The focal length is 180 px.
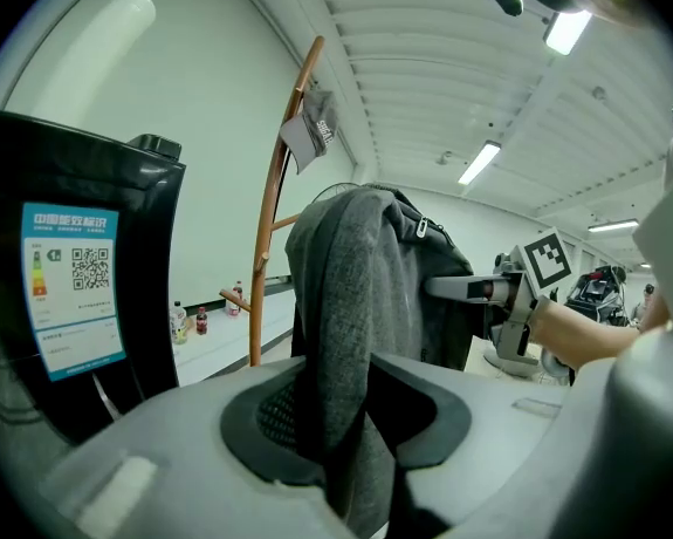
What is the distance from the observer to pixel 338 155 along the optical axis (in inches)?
89.43

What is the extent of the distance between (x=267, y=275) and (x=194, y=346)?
2.924 ft

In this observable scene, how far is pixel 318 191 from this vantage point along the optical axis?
2.053m

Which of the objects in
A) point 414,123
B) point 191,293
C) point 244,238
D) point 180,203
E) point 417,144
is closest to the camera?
point 180,203

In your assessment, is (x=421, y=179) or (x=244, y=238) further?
(x=421, y=179)

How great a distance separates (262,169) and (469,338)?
149.2 cm

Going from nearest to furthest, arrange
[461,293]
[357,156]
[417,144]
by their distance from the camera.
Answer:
1. [461,293]
2. [417,144]
3. [357,156]

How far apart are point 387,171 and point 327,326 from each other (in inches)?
162.05

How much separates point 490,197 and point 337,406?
423.7 centimetres

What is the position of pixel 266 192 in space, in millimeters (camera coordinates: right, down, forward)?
(-170, -186, 393)

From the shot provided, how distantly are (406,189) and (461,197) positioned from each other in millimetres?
1149

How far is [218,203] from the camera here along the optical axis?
36.99 inches

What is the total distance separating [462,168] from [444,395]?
3.584 m

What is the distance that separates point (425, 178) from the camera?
10.536 feet

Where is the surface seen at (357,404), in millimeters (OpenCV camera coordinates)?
(10, 66, 74)

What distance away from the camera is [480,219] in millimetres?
2832

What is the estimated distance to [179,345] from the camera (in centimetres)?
70.6

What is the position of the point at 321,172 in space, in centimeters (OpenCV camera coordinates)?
(-18.5, -117.4, 198.6)

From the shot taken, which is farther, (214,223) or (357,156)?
(357,156)

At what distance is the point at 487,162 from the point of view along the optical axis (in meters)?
1.613

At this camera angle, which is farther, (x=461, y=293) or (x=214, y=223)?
(x=214, y=223)

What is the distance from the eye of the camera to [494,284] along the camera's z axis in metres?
0.175

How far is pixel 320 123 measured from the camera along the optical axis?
36.0cm
